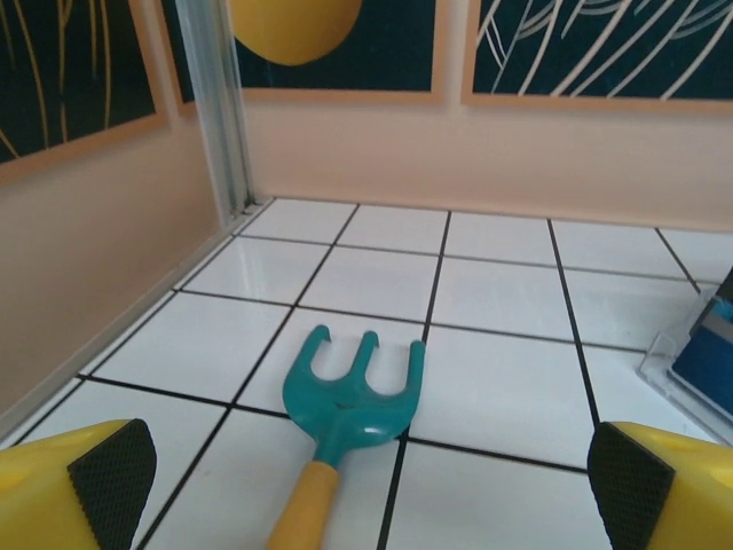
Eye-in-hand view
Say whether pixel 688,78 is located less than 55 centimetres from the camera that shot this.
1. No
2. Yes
2.
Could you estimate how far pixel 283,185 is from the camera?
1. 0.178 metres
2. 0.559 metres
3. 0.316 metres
2.
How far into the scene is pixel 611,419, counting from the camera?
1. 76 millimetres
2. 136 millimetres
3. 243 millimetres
3.
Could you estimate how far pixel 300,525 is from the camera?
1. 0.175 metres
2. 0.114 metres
1.
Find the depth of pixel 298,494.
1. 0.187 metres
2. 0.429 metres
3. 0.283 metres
1.
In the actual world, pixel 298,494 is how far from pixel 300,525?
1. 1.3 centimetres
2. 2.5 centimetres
1.
